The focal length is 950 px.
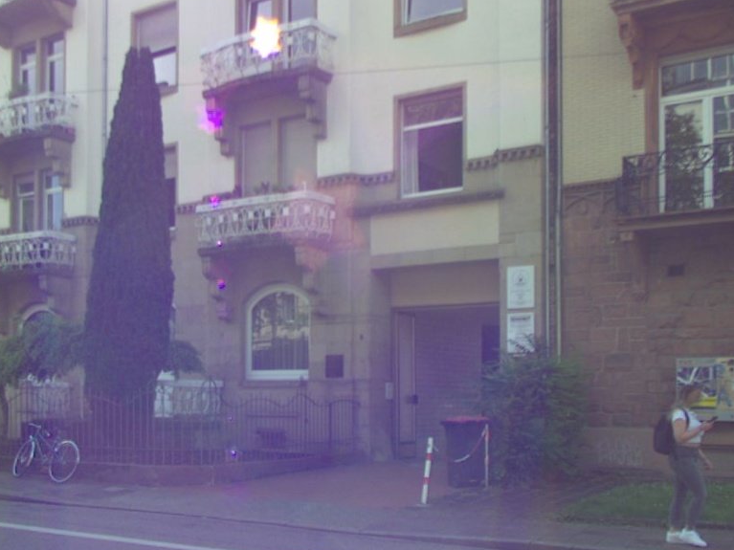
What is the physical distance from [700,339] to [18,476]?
38.9 ft

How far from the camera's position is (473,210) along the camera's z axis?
18.8 m

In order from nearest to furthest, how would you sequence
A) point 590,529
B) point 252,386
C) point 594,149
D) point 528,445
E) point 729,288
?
point 590,529 → point 528,445 → point 729,288 → point 594,149 → point 252,386

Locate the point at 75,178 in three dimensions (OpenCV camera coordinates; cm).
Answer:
(-754, -245, 2412)

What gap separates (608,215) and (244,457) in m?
7.67

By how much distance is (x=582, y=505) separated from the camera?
39.2ft

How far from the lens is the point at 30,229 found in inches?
1025

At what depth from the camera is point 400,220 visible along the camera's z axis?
19.6m

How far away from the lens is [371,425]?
19402mm

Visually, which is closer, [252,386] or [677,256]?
[677,256]

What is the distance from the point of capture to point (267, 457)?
1678cm

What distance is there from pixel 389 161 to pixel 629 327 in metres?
5.85

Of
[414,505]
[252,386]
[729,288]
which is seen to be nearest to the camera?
[414,505]

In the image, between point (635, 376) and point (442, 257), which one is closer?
point (635, 376)

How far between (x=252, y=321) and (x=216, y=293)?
1078 mm

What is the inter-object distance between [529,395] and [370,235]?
18.5ft

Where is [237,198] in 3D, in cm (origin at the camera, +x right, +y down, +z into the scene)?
(-273, -156, 2004)

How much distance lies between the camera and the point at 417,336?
2155 centimetres

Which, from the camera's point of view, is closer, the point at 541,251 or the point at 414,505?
the point at 414,505

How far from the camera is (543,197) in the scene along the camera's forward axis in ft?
59.9

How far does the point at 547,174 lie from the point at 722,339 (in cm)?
411

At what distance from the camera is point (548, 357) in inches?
696

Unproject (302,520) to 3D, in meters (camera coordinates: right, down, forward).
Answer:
(-0.81, 3.01, 11.87)
